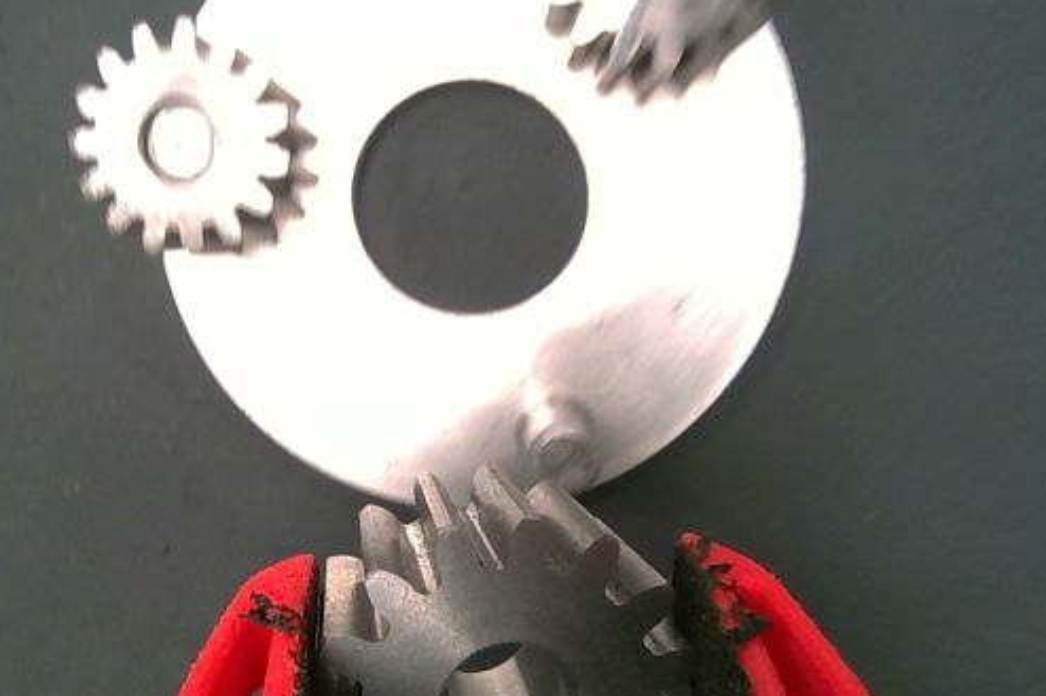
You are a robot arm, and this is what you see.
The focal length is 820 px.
Question: I'm about to grab the smaller gear at [189, 138]. How wide is it, in centimeters?
Answer: 4.0 centimetres

Question: Figure out whether the steel gear at [532, 678] or the smaller gear at [189, 138] is nearer the camera.
Answer: The steel gear

Question: So how far is the smaller gear at [189, 138] from the steel gear at [532, 678], in centimeters?
Answer: 10.9 centimetres

